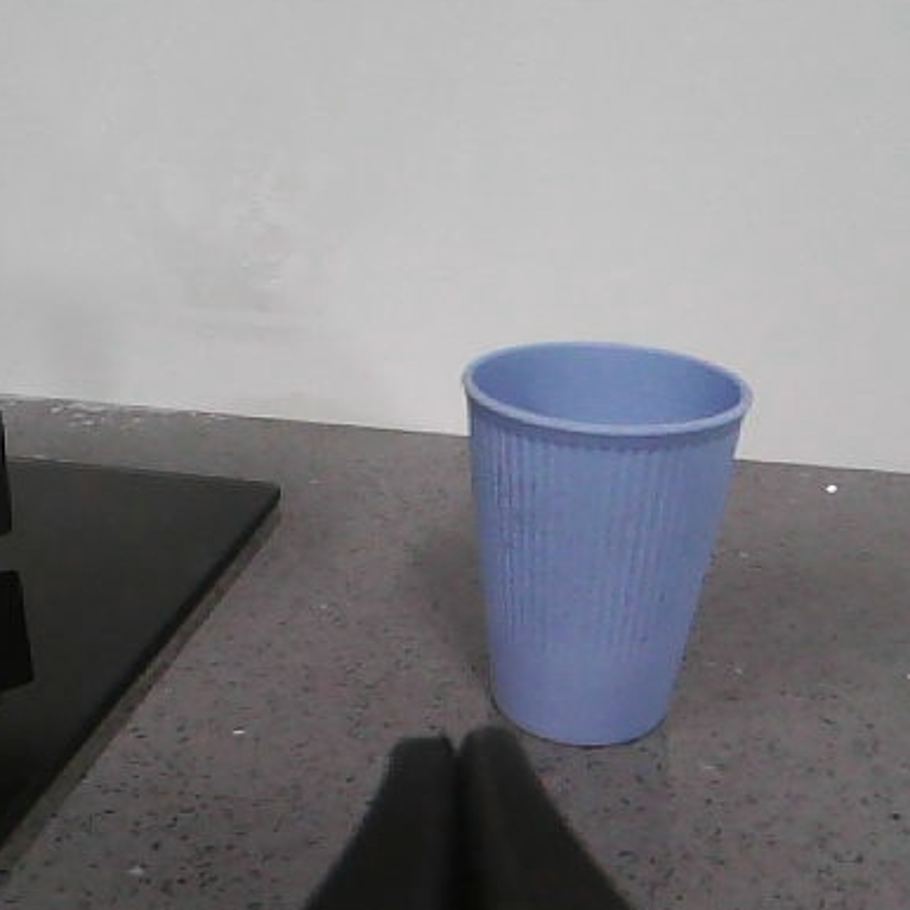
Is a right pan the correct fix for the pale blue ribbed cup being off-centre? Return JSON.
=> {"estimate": "yes"}
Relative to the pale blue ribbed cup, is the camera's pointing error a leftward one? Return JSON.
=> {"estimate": "yes"}
